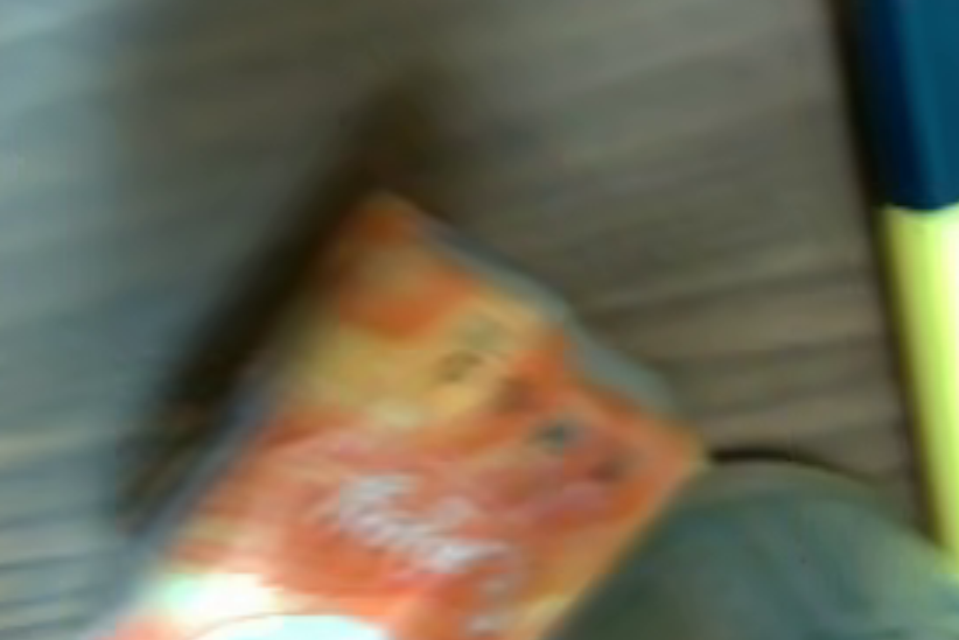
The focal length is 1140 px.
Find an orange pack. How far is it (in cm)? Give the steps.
Position in the image: (453, 452)
Endpoints: (231, 428), (548, 628)
Span in pixels = sqrt((548 - 231)^2 + (628 - 428)^2) = 375 px
Real span ≈ 5.0 cm
Depth = focal length * real span / span in pixels = 1140 * 5.0 / 375 = 15.2 cm
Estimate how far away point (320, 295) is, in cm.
15.1
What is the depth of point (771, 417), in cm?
18.1
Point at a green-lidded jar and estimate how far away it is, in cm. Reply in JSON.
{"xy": [785, 599], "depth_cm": 15.1}
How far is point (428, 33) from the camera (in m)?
0.156
